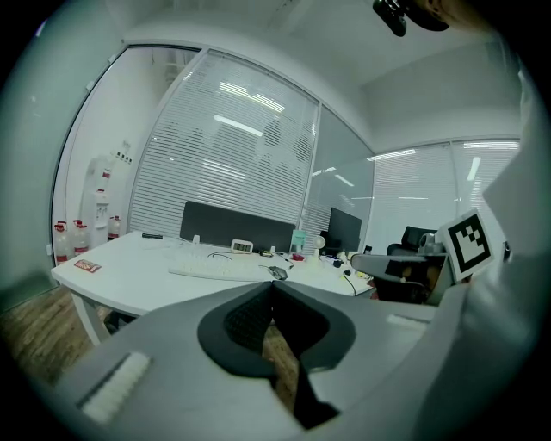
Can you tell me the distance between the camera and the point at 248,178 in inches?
35.24

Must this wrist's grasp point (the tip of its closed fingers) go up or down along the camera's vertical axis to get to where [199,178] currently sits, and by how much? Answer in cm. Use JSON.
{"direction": "up", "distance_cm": 31.3}

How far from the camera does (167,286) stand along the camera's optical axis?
11.55 inches

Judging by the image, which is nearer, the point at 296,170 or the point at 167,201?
the point at 167,201

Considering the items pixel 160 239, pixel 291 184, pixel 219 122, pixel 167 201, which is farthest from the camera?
pixel 291 184

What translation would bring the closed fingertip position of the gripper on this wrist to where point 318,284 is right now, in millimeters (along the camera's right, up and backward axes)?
(205, -262, -459)

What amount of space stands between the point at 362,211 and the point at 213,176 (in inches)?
71.54

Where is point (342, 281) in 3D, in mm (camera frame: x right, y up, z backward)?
(386, -355, -653)

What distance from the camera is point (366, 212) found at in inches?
65.76

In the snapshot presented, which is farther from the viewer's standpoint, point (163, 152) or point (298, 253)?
point (298, 253)

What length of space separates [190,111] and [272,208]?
37.04 inches

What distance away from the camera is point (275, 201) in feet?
3.313

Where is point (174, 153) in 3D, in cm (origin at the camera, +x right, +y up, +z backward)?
(-63.3, 41.5, -65.1)

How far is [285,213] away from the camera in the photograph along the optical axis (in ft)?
3.466

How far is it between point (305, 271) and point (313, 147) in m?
1.081

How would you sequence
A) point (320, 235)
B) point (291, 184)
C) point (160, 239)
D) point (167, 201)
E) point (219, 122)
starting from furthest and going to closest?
point (320, 235)
point (291, 184)
point (219, 122)
point (167, 201)
point (160, 239)

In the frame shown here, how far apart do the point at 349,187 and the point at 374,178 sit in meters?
0.818

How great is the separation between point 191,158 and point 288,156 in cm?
74.7

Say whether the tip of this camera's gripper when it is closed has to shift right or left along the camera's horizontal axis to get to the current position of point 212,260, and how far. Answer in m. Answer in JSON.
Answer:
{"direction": "left", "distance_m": 0.282}

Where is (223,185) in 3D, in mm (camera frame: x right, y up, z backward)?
(-341, 225, -820)

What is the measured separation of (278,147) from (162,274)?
1.090 metres

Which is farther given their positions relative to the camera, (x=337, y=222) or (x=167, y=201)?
(x=337, y=222)

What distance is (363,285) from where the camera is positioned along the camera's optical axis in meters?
0.614

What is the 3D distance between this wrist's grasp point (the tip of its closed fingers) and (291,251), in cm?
95.9

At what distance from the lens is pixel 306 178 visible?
1.136 meters

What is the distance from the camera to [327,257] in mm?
1129

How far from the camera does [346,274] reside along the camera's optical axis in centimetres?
70.1
